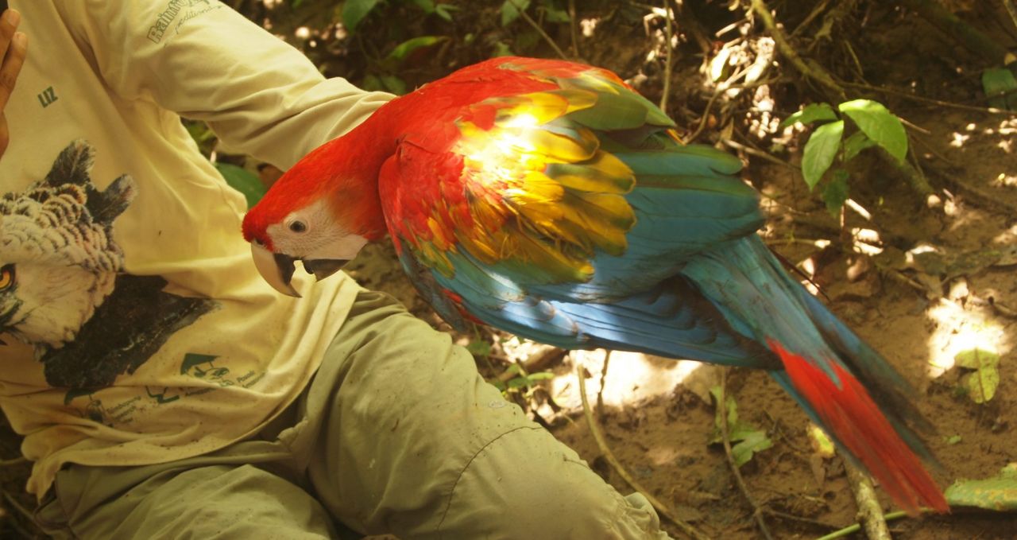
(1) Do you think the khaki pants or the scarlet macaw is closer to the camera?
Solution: The scarlet macaw is closer to the camera.
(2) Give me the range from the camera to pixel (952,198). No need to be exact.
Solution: 6 feet from the camera.
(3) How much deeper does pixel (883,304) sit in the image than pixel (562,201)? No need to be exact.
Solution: Estimated 2 feet.
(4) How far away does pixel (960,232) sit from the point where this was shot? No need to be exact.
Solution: It's roughly 6 feet from the lens.
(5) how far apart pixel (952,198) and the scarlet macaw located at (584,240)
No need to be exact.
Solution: I'd say 3 feet.
